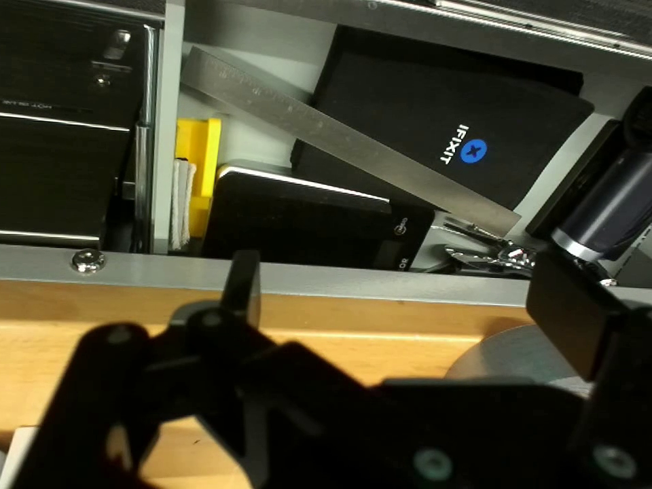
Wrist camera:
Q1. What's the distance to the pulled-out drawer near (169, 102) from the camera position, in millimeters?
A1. I'd estimate 334 mm.

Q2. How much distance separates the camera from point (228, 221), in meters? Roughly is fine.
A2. 0.40 m or so.

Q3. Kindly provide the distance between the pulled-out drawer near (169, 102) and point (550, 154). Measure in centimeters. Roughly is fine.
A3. My estimate is 30 cm.

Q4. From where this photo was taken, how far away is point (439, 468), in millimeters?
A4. I'd say 67 mm.

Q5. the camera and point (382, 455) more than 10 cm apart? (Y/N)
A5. N

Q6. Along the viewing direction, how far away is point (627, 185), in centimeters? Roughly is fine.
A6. Estimated at 45 cm.

